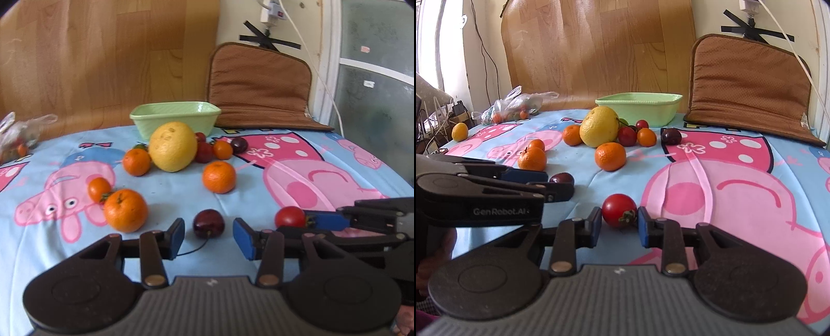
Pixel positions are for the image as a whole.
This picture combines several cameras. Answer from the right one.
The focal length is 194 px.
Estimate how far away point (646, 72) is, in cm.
51.8
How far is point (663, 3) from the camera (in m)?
0.36
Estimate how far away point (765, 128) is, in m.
0.30
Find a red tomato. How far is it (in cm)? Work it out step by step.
Position in the image: (619, 209)
Edge pixels: (619, 193), (619, 228)
Span in pixels = 228 - 193 = 35 px
Real span ~ 2.6 cm
Depth = focal length * real span / span in pixels = 194 * 2.6 / 35 = 14.4 cm
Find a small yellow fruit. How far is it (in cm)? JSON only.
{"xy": [459, 132], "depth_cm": 46.9}
